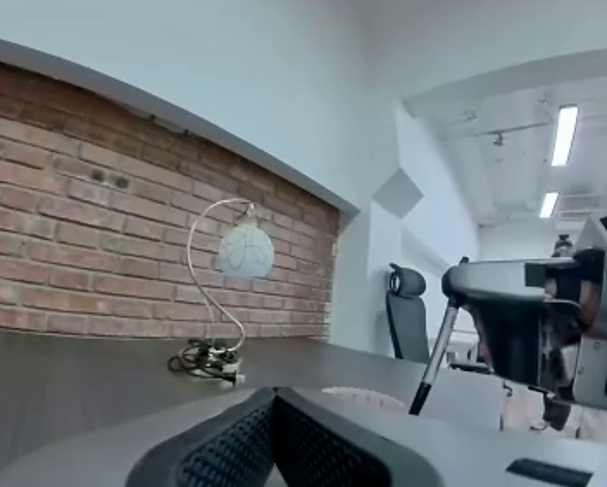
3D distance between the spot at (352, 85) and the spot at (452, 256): 8.6 feet.
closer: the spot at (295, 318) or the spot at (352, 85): The spot at (295, 318).
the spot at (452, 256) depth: 10.5 feet.
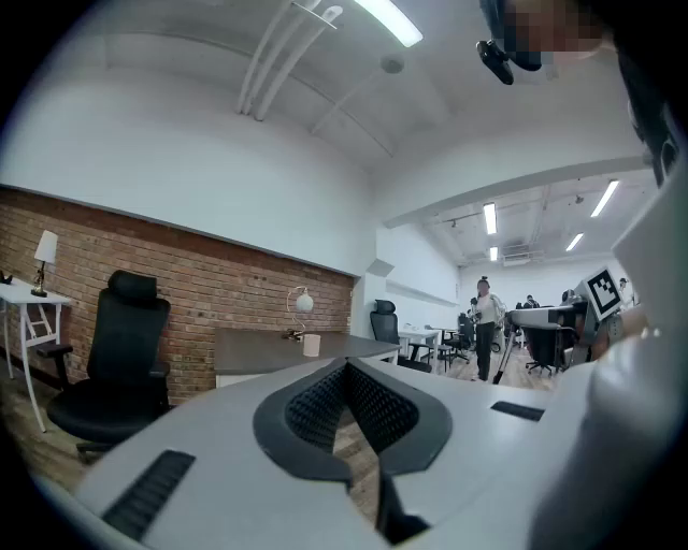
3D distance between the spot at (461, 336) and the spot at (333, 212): 11.5 feet.
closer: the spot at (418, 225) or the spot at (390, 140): The spot at (390, 140).
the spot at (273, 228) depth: 4.3 feet.
